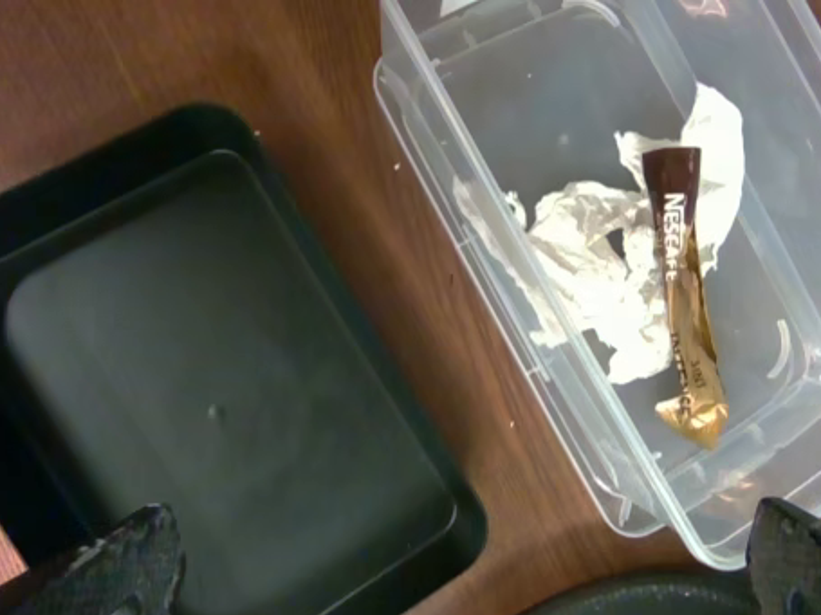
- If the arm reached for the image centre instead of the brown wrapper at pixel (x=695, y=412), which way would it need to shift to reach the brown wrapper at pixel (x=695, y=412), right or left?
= right
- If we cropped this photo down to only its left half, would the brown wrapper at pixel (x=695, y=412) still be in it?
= no
